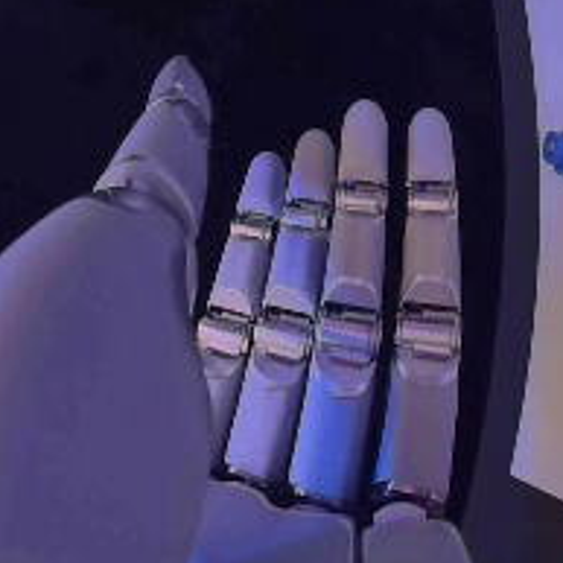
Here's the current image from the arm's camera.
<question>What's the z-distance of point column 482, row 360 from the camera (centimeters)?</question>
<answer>58.1cm.</answer>
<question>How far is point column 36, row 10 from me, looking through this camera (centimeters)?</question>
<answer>63.2cm.</answer>
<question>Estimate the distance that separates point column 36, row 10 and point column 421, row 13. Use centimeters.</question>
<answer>76.1cm.</answer>
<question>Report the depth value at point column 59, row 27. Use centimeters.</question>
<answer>62.7cm.</answer>
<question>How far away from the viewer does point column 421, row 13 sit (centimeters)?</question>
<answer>66.7cm.</answer>
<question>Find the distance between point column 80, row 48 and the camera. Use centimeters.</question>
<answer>62.1cm.</answer>
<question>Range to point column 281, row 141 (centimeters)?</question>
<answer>61.1cm.</answer>
